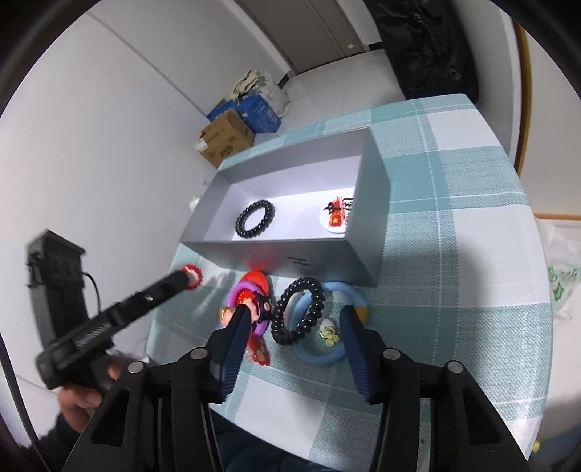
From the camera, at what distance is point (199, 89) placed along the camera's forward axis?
1084mm

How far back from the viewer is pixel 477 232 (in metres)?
0.12

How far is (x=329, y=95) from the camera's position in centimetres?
125.4

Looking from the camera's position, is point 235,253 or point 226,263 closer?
point 235,253

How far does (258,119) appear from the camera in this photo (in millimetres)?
1169

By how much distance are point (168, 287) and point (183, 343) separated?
105 millimetres

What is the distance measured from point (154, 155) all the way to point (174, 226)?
40.1cm

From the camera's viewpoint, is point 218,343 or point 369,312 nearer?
point 218,343

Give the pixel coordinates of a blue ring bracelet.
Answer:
[327,327]

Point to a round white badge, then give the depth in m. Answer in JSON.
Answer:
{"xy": [336, 217], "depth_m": 0.186}

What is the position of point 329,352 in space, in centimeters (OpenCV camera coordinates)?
(2.2, 6.6, 13.5)

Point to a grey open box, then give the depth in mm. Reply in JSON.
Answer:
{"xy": [276, 251], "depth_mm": 142}

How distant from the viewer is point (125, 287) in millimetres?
807

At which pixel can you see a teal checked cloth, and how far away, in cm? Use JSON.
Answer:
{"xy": [454, 254], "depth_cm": 12.4}

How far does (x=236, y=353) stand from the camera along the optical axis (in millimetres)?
86

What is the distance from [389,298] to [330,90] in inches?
65.35

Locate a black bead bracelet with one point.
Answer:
[255, 220]

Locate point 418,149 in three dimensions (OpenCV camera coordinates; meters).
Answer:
(0.120, -0.101, 0.180)

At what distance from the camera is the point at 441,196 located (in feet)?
0.48

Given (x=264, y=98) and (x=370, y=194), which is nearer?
(x=370, y=194)

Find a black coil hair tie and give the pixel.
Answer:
(298, 312)

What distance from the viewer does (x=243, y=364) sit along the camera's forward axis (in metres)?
0.17

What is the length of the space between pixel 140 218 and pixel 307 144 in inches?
40.93
